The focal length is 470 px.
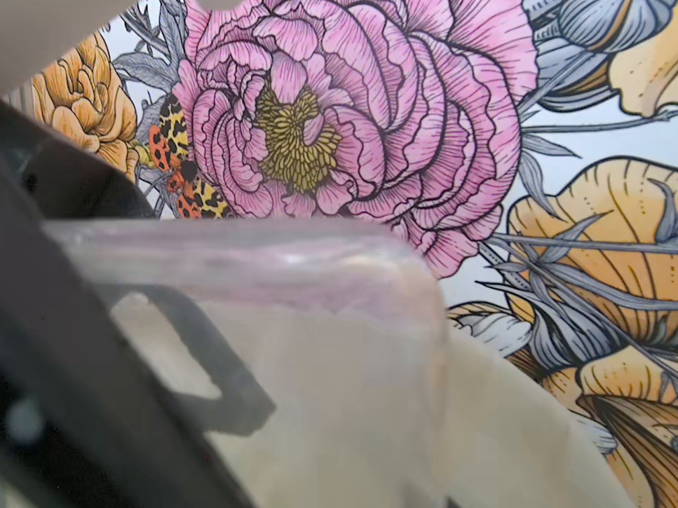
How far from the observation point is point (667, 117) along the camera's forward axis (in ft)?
1.10

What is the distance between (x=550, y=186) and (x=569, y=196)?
0.01 meters

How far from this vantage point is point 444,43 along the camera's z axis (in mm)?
361

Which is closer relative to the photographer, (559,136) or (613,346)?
(559,136)

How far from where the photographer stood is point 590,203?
1.198 feet

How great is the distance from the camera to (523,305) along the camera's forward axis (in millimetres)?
406

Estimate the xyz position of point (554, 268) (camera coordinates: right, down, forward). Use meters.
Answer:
(0.138, 0.009, 0.388)

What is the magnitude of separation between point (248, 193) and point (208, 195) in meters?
0.06

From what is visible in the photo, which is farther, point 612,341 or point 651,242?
point 612,341

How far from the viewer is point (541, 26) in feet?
1.11

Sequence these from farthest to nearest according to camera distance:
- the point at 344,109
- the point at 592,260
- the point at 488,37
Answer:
the point at 344,109
the point at 592,260
the point at 488,37

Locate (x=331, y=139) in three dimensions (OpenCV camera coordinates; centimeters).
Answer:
(-1.2, -9.2, 42.0)

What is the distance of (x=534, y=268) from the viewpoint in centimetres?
39.3

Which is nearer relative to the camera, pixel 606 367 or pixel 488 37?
pixel 488 37

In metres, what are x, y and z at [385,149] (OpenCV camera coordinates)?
(0.030, -0.078, 0.404)

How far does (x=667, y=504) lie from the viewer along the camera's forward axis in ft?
1.37

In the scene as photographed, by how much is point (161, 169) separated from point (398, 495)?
0.51 metres

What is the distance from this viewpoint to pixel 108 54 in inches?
19.54

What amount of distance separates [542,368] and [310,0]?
0.32 metres

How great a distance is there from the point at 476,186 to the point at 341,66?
0.436 feet

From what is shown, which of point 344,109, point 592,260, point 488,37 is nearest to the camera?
point 488,37

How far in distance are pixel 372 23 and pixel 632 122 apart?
0.17 meters

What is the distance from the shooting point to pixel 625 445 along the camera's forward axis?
0.41 m
